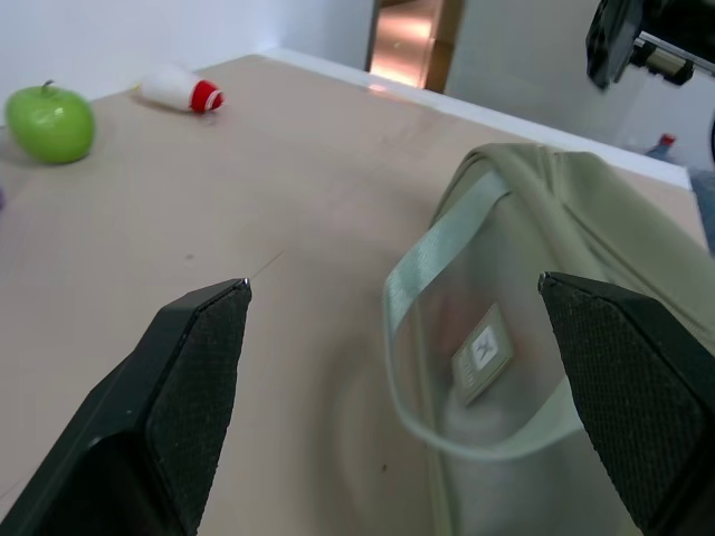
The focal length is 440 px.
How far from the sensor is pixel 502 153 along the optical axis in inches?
9.88

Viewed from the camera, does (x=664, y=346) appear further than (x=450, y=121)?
No

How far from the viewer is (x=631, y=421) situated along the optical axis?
0.070 meters

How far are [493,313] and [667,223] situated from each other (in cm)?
10.8

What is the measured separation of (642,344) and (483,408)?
0.152m

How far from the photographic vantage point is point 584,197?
0.834 feet

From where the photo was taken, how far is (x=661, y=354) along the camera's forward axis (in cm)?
6.5

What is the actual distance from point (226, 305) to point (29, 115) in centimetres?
43.7

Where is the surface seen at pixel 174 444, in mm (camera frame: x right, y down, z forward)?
(-27, 26, 63)

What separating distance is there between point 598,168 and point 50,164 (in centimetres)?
48.5

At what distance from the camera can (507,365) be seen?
0.623ft

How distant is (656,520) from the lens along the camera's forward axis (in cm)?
6.5

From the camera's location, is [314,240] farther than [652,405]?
Yes

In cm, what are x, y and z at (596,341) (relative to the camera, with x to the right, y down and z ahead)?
(4.3, 1.3, 8.1)

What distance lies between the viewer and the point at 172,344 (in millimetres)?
68

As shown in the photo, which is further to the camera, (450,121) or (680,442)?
(450,121)

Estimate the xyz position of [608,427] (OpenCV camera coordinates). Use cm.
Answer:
(4.3, 2.8, 7.6)

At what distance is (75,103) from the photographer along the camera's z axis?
1.393ft

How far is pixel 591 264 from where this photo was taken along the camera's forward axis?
0.608 ft

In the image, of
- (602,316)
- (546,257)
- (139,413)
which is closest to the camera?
(139,413)

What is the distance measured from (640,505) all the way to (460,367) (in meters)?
0.168

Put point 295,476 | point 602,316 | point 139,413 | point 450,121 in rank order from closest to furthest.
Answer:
point 139,413 < point 602,316 < point 295,476 < point 450,121
